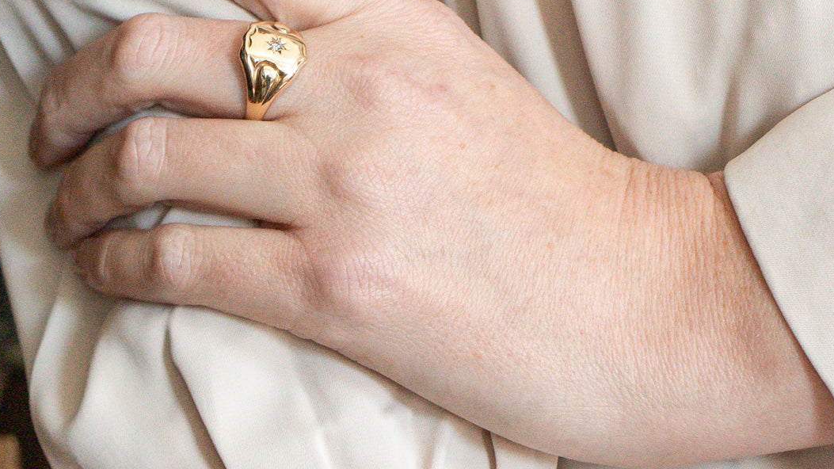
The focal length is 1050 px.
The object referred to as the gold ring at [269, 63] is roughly 0.020 meters long.
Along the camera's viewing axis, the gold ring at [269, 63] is 0.208 meters out.
